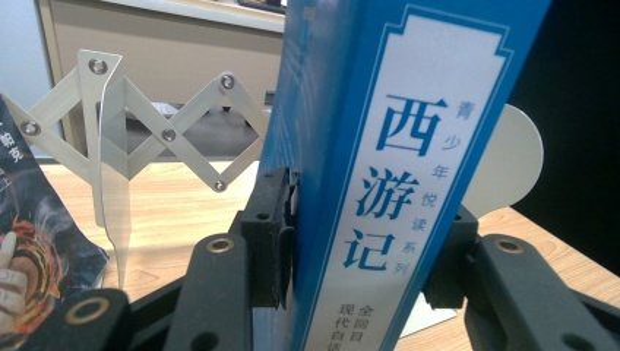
Pixel (x=474, y=315) is at a depth of 7.4 centimeters.
Between pixel (x=2, y=196) and pixel (x=256, y=43), the one more in the foreground is pixel (x=2, y=196).
A straight line from pixel (x=326, y=313) to pixel (x=2, y=196) would be 19.3 centimeters long.
In camera coordinates, pixel (x=92, y=25) has a depth of 112.5 centimeters.
The range from the camera to pixel (x=138, y=240) is 27.4 centimeters.
Relative to pixel (x=326, y=313), pixel (x=34, y=290) is further back by 9.9 centimeters.
